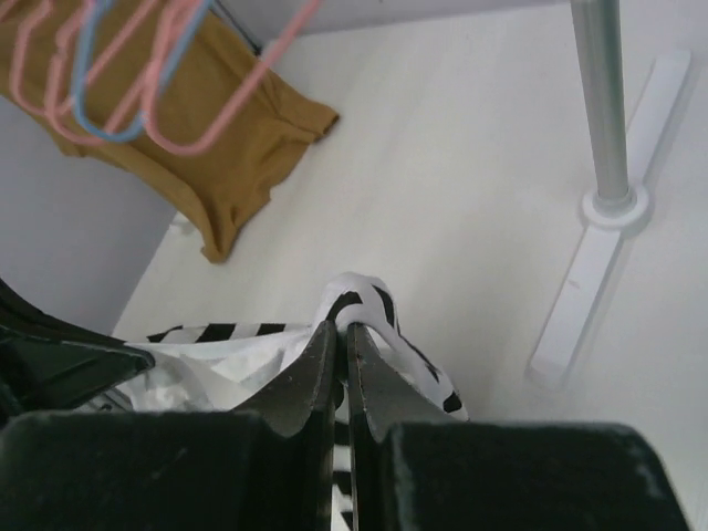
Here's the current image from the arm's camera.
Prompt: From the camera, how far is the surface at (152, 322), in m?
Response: Roughly 0.700 m from the viewpoint.

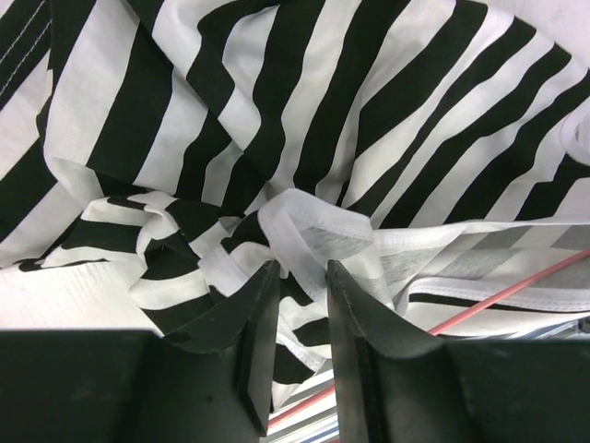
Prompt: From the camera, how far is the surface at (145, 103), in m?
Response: Roughly 0.147 m from the viewpoint.

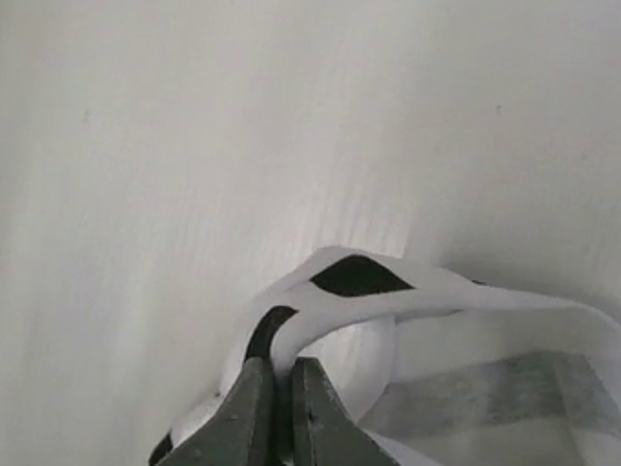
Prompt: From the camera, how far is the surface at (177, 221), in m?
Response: Roughly 0.293 m from the viewpoint.

